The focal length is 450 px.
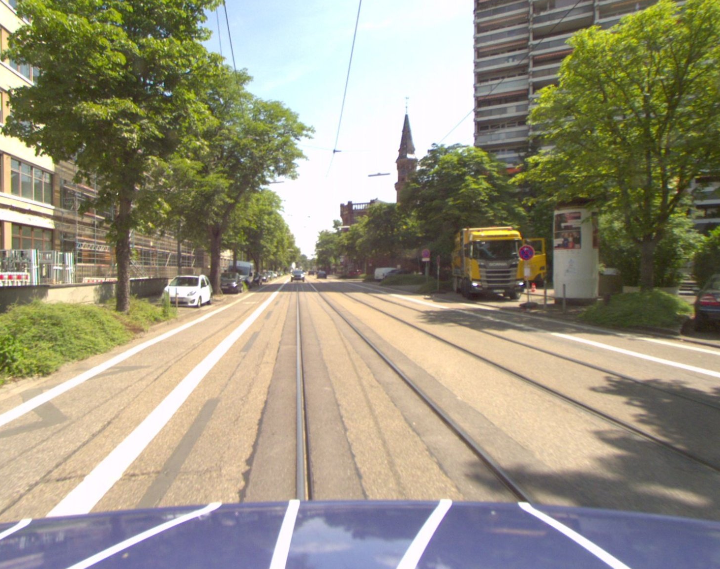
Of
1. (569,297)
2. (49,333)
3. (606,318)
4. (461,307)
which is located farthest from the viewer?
(461,307)

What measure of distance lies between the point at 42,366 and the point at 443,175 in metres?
29.7

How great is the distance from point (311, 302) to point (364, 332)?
12.1 meters

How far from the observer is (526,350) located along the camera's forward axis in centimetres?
999

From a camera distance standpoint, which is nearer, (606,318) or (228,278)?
(606,318)

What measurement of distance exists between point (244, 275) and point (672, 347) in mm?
30889

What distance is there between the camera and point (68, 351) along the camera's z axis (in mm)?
7415

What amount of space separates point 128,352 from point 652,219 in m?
16.4

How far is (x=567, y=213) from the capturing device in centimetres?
1916

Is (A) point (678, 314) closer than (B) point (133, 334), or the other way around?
(B) point (133, 334)

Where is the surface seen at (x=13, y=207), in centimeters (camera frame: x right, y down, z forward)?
(-2195, -484, 2525)

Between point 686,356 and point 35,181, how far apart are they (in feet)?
123

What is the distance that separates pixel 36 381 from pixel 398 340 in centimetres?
746

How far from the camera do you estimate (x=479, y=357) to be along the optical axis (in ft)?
29.8

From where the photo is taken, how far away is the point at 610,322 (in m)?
13.7

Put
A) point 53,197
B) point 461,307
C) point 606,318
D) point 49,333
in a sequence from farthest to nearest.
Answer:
1. point 53,197
2. point 461,307
3. point 606,318
4. point 49,333

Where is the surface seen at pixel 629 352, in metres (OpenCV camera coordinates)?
(5.36, 1.38, 10.12)

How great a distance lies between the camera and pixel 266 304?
2137 centimetres

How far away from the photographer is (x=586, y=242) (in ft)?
62.0

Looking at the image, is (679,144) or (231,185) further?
(231,185)

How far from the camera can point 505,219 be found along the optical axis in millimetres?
32394

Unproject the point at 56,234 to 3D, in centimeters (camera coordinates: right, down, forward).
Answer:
(-2260, -368, 3019)

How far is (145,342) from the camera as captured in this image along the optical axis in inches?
412
